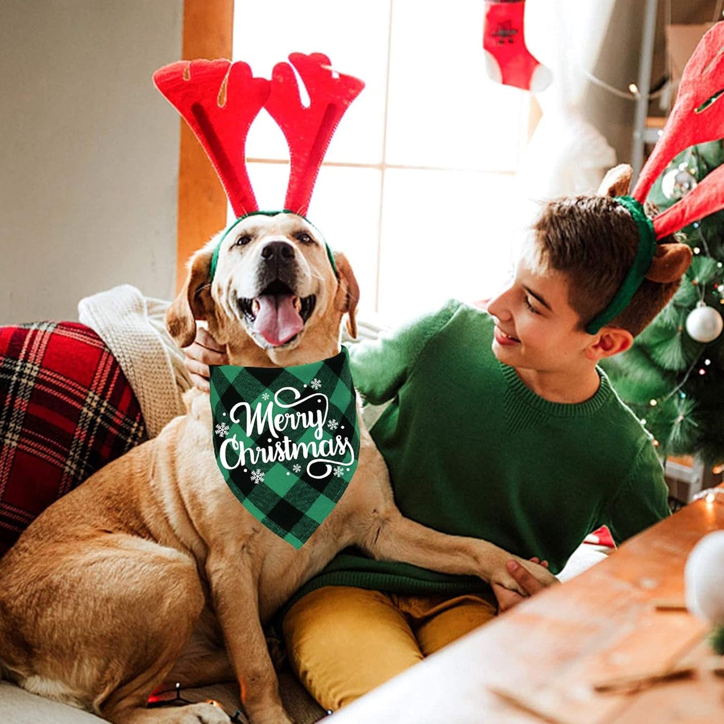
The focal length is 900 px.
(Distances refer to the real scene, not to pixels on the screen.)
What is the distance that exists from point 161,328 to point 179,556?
22.8 inches

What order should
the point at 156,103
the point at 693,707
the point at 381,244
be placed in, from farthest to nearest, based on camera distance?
the point at 381,244
the point at 156,103
the point at 693,707

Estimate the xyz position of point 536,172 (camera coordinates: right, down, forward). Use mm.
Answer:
(572, -622, 2944)

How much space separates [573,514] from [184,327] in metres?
0.71

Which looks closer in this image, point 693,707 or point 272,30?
point 693,707

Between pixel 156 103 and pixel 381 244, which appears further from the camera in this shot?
pixel 381 244

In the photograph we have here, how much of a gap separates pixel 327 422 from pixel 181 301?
295 mm

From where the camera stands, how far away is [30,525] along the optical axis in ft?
4.87

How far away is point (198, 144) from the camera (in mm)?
2301

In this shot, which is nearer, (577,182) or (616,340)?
(616,340)

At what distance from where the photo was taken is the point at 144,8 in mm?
2107

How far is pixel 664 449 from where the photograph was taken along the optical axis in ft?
9.00

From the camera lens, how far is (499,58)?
2786mm

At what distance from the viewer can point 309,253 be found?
131cm

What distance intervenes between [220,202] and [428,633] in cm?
135

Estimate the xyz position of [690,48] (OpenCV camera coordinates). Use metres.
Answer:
(1.12, -1.07, 3.06)

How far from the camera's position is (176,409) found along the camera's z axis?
5.56 feet

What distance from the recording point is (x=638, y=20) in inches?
135

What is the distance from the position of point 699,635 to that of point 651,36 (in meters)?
3.01

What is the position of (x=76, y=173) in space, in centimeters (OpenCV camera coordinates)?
(-67, -44, 209)

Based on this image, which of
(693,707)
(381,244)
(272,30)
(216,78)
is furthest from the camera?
(381,244)

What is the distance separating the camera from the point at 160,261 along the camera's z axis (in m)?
2.28

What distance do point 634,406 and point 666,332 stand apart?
0.89 feet
